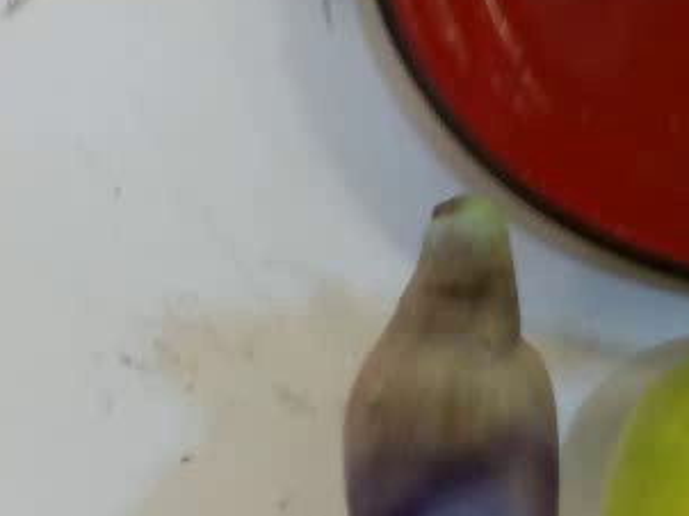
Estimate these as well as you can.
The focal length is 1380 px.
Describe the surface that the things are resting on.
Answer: A white surface with dirty smudges
Quick one: depth of the red plate at [655, 26]?
Answer: 402 mm.
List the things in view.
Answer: There is a round red dish-like object with a dark rim, a tapered tan and purple object with a pale green tip, and part of a yellow-green object.
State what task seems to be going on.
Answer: The task may be moving items on or around a round dish, but a single blurry view doesn't make it certain.
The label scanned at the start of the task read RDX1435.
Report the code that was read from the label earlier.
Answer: The label read RDX1435.
